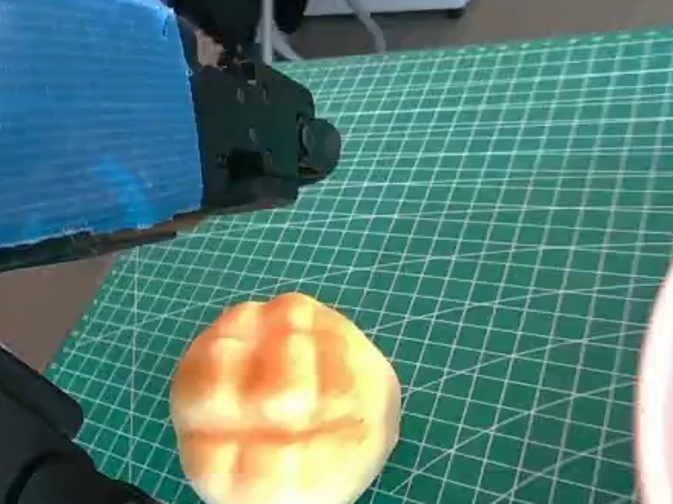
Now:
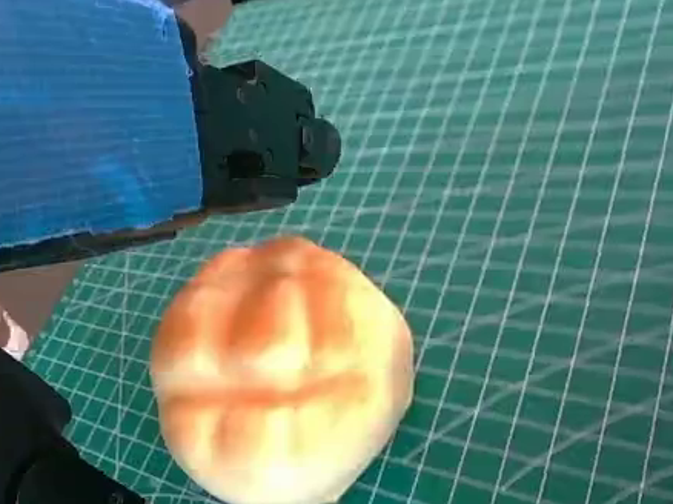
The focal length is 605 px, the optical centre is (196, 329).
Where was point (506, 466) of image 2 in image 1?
[477, 499]
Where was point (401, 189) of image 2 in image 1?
[387, 253]
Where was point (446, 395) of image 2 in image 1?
[427, 437]
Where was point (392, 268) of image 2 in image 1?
[380, 324]
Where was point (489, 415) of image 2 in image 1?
[463, 455]
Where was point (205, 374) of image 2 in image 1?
[224, 413]
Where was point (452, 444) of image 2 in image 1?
[432, 479]
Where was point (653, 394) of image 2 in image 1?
[597, 443]
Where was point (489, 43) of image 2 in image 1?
[465, 127]
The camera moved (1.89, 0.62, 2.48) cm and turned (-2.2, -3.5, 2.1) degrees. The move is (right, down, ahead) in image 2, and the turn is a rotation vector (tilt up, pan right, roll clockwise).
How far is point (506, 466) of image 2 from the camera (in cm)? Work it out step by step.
In image 1: (477, 499)
Lens distortion: small
With the camera's turn undone = (477, 499) rotated by (2.2, 3.5, -2.1) degrees = (526, 468)
Parallax in x = 526 - 506 = 20 px
Pixels from centre = 526 - 196 = 330 px
Depth = (focal length * move right - pixels from centre * move ahead) / parallax = (605 * 1.89 - 330 * 2.48) / 20 = (1143.45 - 818.4) / 20 = 325.05 / 20 = 16.3 cm
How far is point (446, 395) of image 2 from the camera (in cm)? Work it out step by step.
In image 1: (427, 437)
Lens distortion: small
With the camera's turn undone = (427, 437) rotated by (2.2, 3.5, -2.1) degrees = (472, 406)
Parallax in x = 472 - 446 = 26 px
Pixels from centre = 472 - 196 = 276 px
Depth = (focal length * move right - pixels from centre * move ahead) / parallax = (605 * 1.89 - 276 * 2.48) / 26 = (1143.45 - 684.48) / 26 = 458.97 / 26 = 17.7 cm
